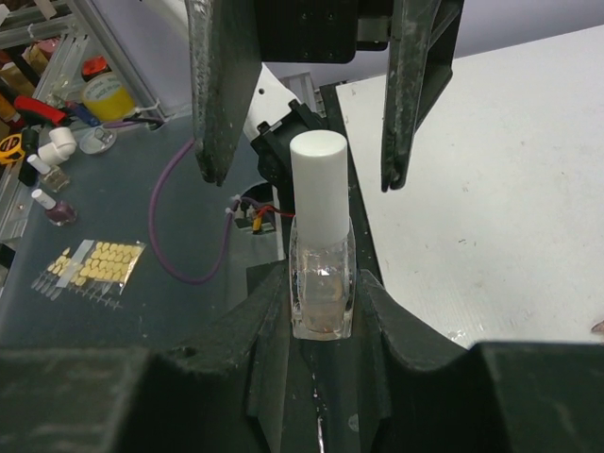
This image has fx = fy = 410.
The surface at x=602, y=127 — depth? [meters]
0.550
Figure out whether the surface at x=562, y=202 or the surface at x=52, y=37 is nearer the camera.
surface at x=562, y=202
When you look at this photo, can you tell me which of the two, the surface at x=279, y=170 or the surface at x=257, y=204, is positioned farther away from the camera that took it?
surface at x=257, y=204
